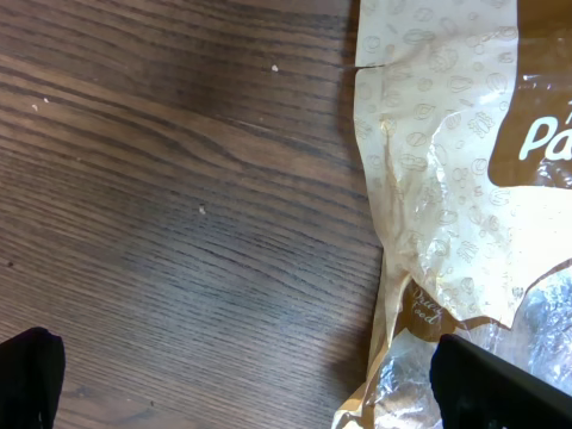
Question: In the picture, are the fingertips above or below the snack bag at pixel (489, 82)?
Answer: below

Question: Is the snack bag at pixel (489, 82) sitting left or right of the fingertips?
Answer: right

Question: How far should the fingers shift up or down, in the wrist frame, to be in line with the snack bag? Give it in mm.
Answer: up 58 mm

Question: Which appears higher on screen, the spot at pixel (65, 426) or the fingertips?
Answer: the fingertips

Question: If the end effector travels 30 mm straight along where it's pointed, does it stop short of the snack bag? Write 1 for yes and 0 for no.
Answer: 1

